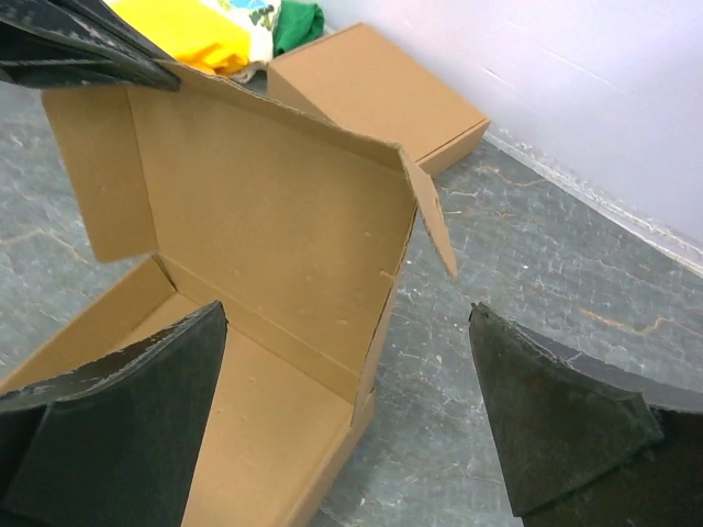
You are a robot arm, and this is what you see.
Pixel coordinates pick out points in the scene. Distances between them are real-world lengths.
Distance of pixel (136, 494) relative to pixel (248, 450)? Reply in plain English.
roughly 33 centimetres

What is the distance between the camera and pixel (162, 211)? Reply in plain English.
I'd say 35 centimetres.

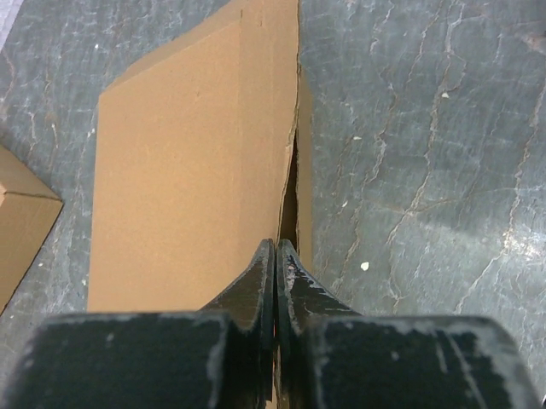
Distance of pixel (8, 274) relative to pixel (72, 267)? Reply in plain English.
roughly 7 centimetres

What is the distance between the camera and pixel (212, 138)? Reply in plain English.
I'd say 20 centimetres.

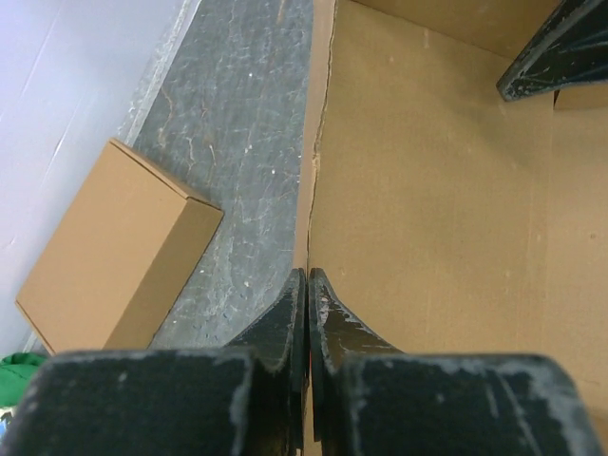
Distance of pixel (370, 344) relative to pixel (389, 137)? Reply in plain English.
roughly 15 centimetres

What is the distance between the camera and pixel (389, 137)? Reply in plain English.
I'd say 21 centimetres.

